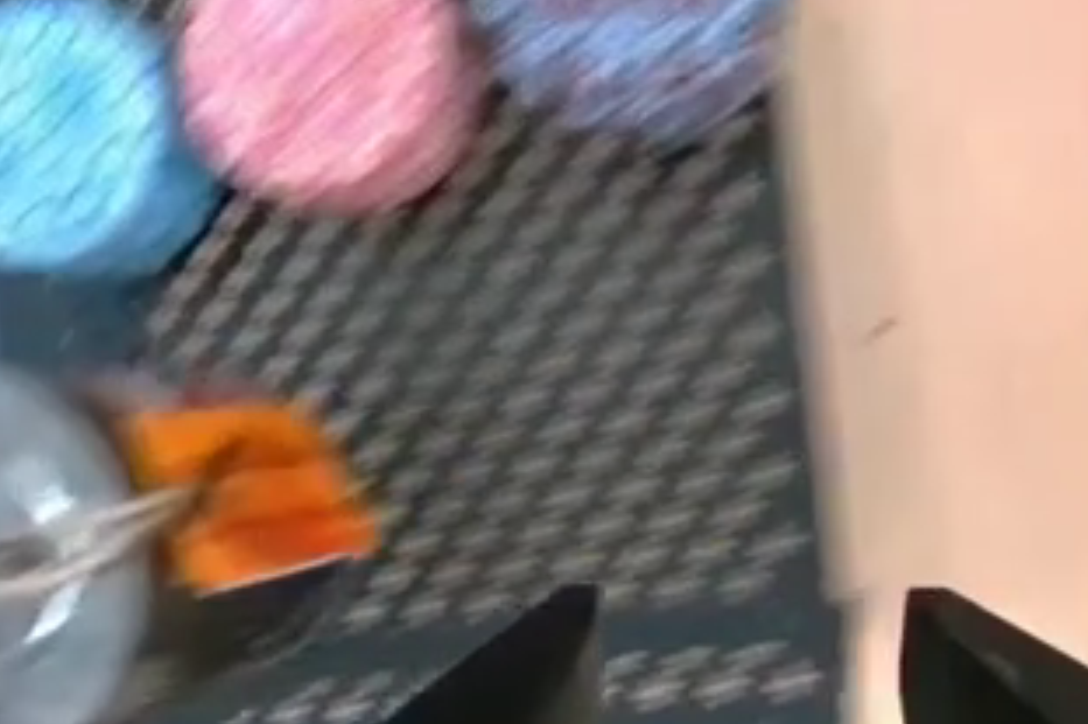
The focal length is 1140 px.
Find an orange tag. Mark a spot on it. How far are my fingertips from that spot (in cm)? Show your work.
Where the fingertips would meet: at (748, 636), depth ≈ 11.0 cm
Orange tag: at (278, 519), depth ≈ 23.7 cm
Forward = object depth - fingertip depth = 23.7 - 11.0 = 12.7 cm
Right of the fingertips ≈ -8.7 cm
Down from the fingertips ≈ -0.2 cm
Straight-line distance = sqrt(forward^2 + right^2 + down^2) = sqrt(12.7^2 + (-8.7)^2 + (-0.2)^2) = 15.4 cm
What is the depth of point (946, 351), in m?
0.38
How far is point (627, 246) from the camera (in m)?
0.26
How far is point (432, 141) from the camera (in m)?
0.24
